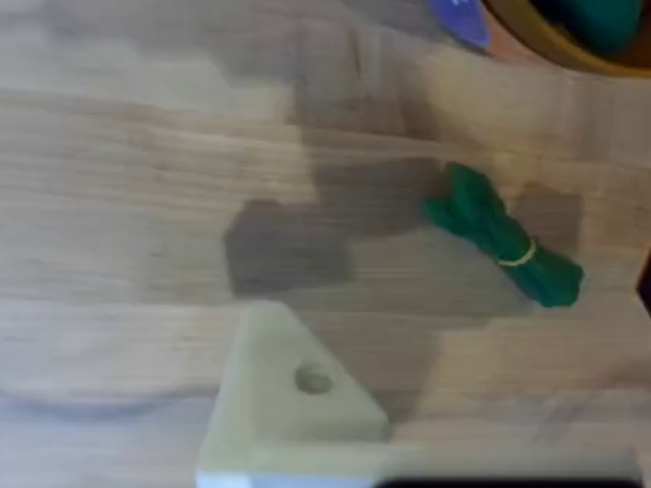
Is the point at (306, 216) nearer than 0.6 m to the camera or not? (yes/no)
Yes.
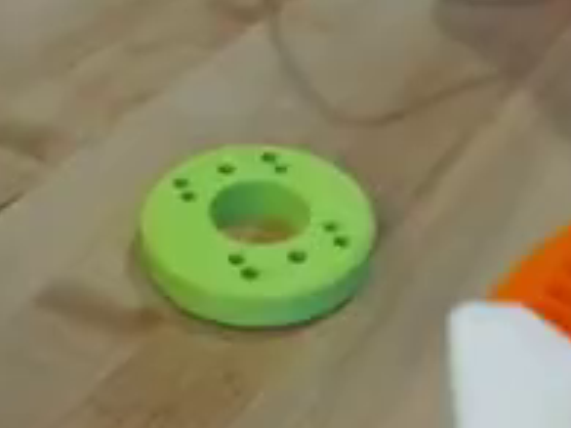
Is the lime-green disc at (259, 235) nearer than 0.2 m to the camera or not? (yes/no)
No.
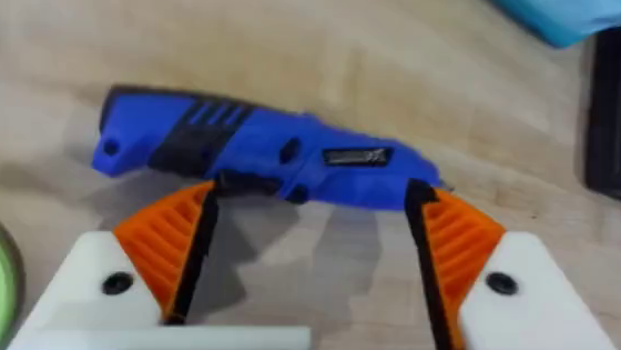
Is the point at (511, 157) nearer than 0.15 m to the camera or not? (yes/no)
No.
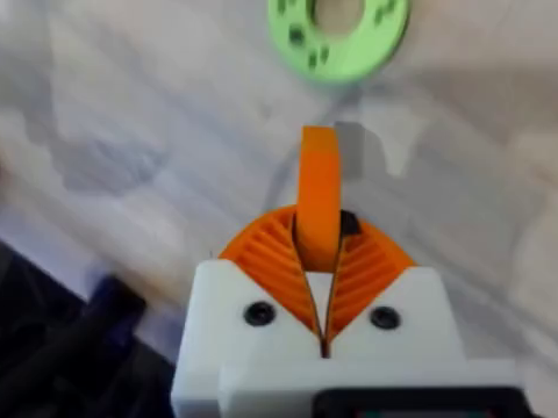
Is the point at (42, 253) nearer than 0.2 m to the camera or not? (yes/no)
No.
